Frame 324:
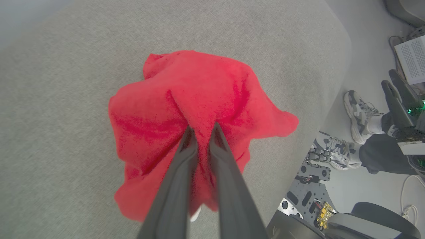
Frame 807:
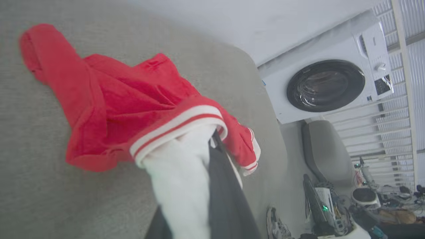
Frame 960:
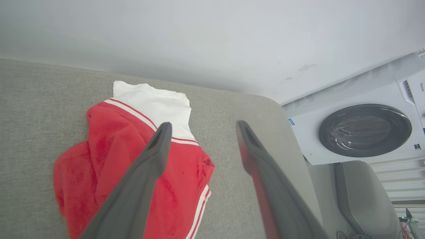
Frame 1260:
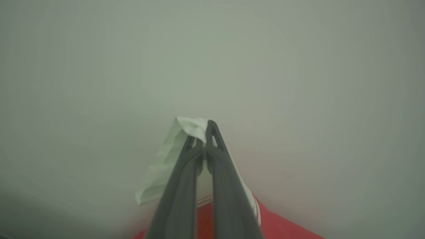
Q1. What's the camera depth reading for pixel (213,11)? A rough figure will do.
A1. approximately 20 cm

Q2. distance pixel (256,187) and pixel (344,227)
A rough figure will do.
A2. approximately 21 cm

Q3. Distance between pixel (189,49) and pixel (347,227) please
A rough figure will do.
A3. approximately 44 cm

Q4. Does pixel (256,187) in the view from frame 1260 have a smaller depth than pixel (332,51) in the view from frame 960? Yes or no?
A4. yes

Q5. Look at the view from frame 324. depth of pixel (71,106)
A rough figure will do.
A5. approximately 22 cm

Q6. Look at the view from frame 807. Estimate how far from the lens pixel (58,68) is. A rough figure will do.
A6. approximately 17 cm

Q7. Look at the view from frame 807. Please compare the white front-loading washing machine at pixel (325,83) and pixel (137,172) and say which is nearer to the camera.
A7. pixel (137,172)

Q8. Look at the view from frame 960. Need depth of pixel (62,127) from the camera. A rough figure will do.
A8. approximately 19 cm

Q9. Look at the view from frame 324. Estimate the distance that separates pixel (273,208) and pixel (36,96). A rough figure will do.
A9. approximately 42 cm

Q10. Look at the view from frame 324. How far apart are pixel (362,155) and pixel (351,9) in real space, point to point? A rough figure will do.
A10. approximately 116 cm

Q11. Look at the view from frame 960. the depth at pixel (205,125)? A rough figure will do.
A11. approximately 34 cm

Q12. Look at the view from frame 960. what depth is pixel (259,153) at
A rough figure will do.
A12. approximately 8 cm

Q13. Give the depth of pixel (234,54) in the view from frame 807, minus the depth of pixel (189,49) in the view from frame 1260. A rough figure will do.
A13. 34 cm

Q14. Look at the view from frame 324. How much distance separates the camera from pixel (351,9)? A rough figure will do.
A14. approximately 116 cm

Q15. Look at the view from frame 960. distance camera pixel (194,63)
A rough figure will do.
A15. approximately 45 cm

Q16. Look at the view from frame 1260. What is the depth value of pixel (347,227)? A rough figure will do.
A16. approximately 30 cm

